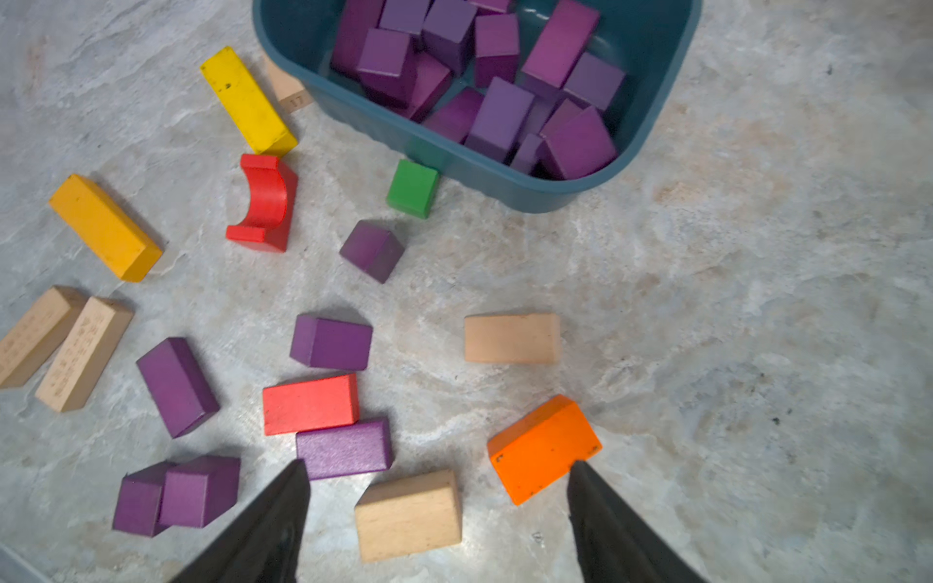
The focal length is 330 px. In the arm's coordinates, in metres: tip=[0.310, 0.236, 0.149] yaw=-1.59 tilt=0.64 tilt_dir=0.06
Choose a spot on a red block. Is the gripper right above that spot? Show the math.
Red block: pixel (309, 404)
Spot straight below the gripper: (459, 406)
Error right in the picture ≈ -0.100 m
Error up in the picture ≈ 0.002 m
Picture right, in the arm's axes = (cos(yaw), sin(yaw)) = (cos(-1.59), sin(-1.59)) = (-0.019, -1.000)
Picture up, in the arm's axes = (-sin(yaw), cos(yaw)) = (1.000, -0.019)
Move = error right * picture right + error up * picture up = -0.100 * (-0.019, -1.000) + 0.002 * (1.000, -0.019) = (0.004, 0.100) m
New position = tip + move = (0.310, 0.236) + (0.004, 0.100) = (0.314, 0.336) m
Distance to move = sqrt(0.004^2 + 0.100^2) = 0.100 m
Lined up (within 0.02 m)? 0.100 >= 0.02, so no
